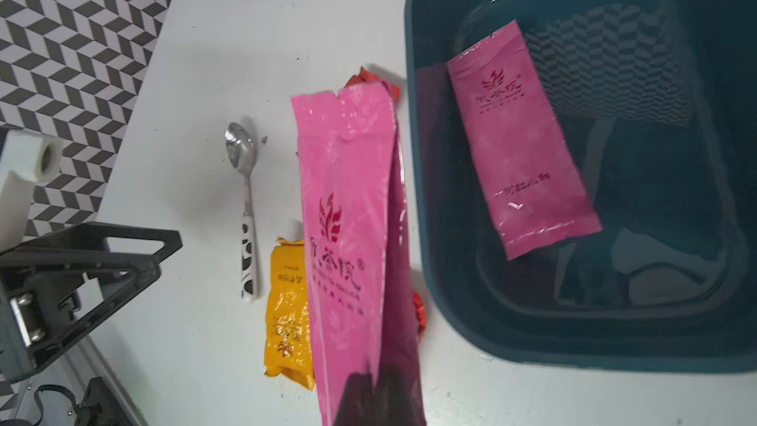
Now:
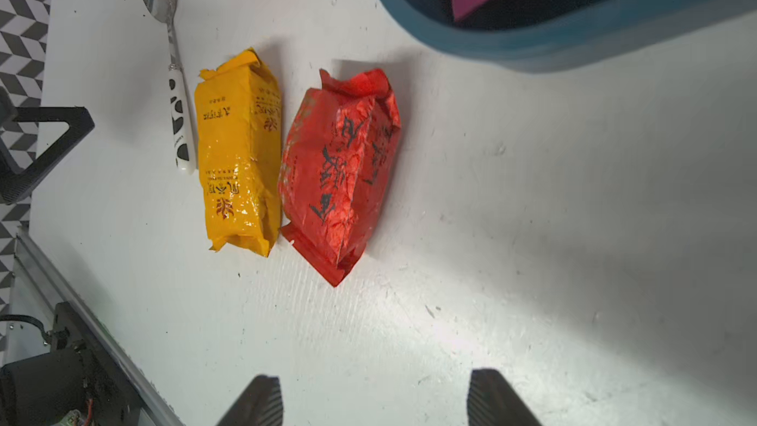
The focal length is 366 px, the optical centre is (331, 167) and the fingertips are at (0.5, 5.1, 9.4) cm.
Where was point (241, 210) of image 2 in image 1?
[297, 352]
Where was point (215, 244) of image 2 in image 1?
[269, 371]
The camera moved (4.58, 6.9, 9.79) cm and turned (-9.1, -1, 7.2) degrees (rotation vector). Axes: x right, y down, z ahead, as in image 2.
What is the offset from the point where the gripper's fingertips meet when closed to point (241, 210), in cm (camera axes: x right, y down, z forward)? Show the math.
Match in image 1: (297, 352)
Lens distortion: small
Without the rotation = (297, 352) rotated by (9.1, 1, -7.2) degrees = (324, 286)
Shift in x = 324 − 241 = 83 px
Pixels from centre = 324 − 331 = -7 px
Depth = (focal length × move right − pixels from centre × move ahead) ÷ shift = (366 × 4.58 − (-7) × 9.79) ÷ 83 = (1676.28 − (-68.53)) ÷ 83 = 1744.81 ÷ 83 = 21.0 cm
Right of the camera ≈ -5.2 cm
Down from the camera ≈ 2.3 cm
Offset = (right, down, depth) − fingertips = (-5.2, 2.3, 21.0) − (0.5, 5.1, 9.4) = (-5.7, -2.8, 11.6) cm
Would the fingertips close on that exact spot? no
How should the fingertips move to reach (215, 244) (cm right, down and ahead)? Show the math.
Match in image 1: (269, 371)
Lens distortion: small
Without the rotation = (269, 371) rotated by (9.1, 1, -7.2) degrees = (300, 305)
Shift in x = 300 − 215 = 85 px
Pixels from centre = 300 − 331 = -31 px
Depth = (focal length × move right − pixels from centre × move ahead) ÷ shift = (366 × 4.58 − (-31) × 9.79) ÷ 85 = (1676.28 − (-303.49)) ÷ 85 = 1979.77 ÷ 85 = 23.3 cm
Right of the camera ≈ -7.4 cm
Down from the camera ≈ 4.6 cm
Offset = (right, down, depth) − fingertips = (-7.4, 4.6, 23.3) − (0.5, 5.1, 9.4) = (-7.9, -0.5, 13.9) cm
Would the fingertips close on that exact spot? no
